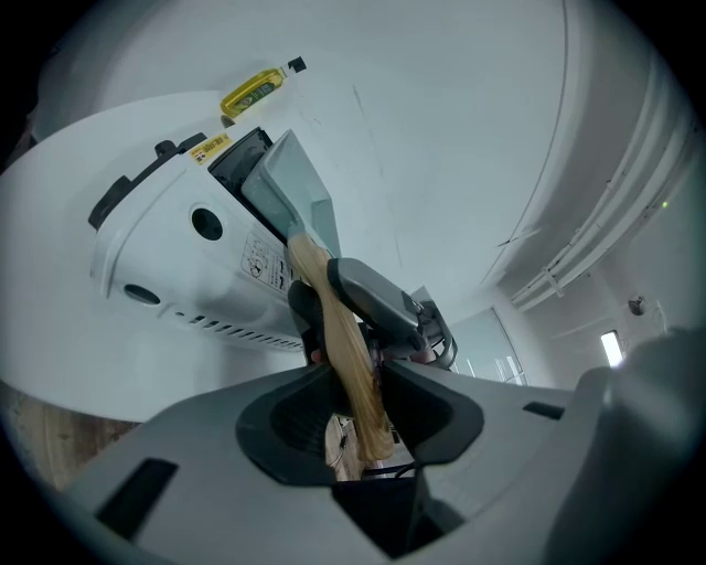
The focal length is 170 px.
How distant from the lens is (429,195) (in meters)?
0.671

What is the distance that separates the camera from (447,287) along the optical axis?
1616 mm

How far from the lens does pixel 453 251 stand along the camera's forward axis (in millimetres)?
1090

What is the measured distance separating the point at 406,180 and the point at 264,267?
26.43 inches

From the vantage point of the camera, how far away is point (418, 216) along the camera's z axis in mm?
764

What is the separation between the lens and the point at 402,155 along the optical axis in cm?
50.1

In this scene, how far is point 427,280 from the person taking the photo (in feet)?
4.479

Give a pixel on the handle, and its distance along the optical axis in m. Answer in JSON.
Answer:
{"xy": [351, 364], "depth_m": 0.087}

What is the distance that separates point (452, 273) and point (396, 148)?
4.056ft

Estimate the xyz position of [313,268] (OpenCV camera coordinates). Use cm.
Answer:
(-2.5, -0.8, 10.4)

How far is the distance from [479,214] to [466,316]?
1.911 m

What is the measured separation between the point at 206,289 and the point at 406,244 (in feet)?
3.102

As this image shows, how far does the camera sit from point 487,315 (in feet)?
6.831

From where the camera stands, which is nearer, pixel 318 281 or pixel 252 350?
pixel 318 281

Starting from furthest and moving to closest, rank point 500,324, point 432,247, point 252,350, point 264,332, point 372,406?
point 500,324, point 432,247, point 252,350, point 264,332, point 372,406

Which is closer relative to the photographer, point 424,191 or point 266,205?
point 266,205

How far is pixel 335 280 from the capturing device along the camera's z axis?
0.310ft

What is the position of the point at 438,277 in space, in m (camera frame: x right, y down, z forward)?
(0.746, -0.035, 1.371)
